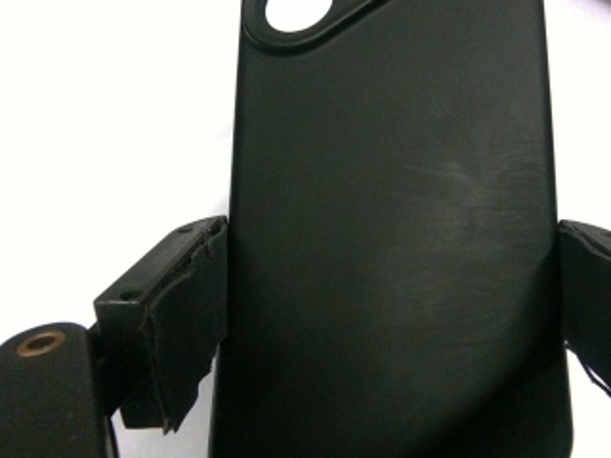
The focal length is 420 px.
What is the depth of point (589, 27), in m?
0.23
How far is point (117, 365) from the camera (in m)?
0.06
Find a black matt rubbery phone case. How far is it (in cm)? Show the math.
Pixel: (392, 353)
Edges: (230, 229), (554, 229)
Apparent size = 554 - 230 = 324 px
Actual size ~ 6.6 cm
Depth = focal length * actual size / apparent size = 420 * 6.6 / 324 = 8.6 cm
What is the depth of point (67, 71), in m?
0.22
